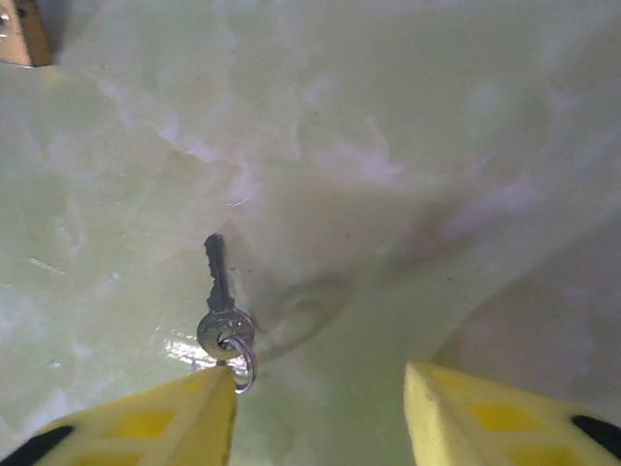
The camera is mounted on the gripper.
camera-to-point (x=560, y=392) distance: 8.5 cm
camera-to-key seen at (x=220, y=301) distance: 10.8 cm
camera-to-point (x=440, y=33) distance: 9.1 cm
